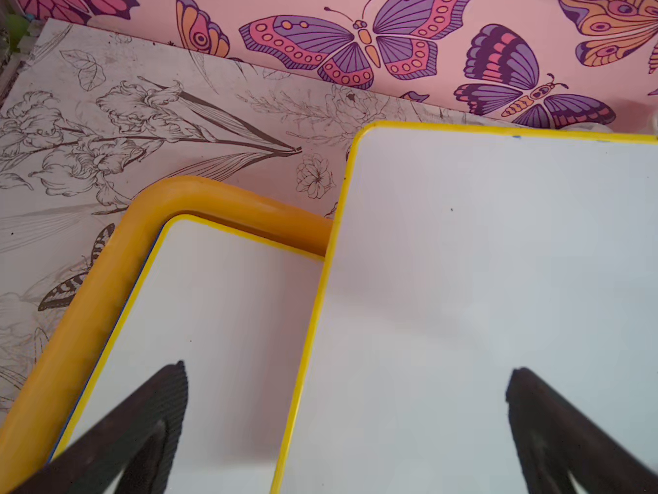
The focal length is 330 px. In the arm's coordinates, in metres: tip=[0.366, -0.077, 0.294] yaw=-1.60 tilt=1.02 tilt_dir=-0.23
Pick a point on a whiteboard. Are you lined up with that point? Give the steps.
Whiteboard: pixel (518, 251)
Going straight down, the gripper lands at: (263, 396)
Gap right in the picture ≈ 0.112 m
Gap up in the picture ≈ 0.064 m
Picture right, in the arm's axes = (cos(yaw), sin(yaw)) = (cos(-1.60), sin(-1.60)) = (-0.029, -1.000)
Picture up, in the arm's axes = (-sin(yaw), cos(yaw)) = (1.000, -0.029)
Move = gap right · picture right + gap up · picture up = 0.112 · (-0.029, -1.000) + 0.064 · (1.000, -0.029) = (0.061, -0.114) m
Goal = tip + move = (0.366, -0.077) + (0.061, -0.114) = (0.427, -0.191) m
Length of the move = √(0.061² + (-0.114)²) = 0.129 m
Lined up (within 0.02 m)? 0.129 ≥ 0.02, so no
